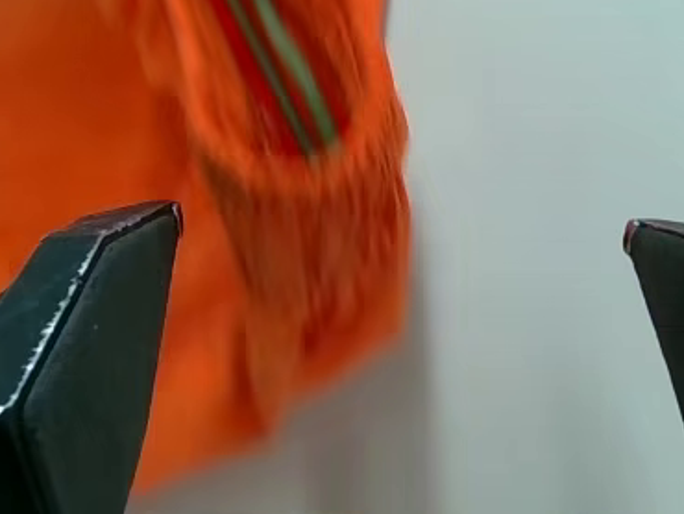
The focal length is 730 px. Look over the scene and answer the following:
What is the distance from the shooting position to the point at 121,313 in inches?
3.06

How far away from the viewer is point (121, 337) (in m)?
0.08

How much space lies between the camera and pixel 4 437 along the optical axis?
0.193 feet

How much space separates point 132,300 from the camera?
81 millimetres

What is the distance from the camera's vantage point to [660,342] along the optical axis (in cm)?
9.7

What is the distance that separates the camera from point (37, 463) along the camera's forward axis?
6.1cm

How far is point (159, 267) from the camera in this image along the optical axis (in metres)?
0.09

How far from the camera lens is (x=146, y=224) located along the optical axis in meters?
0.09
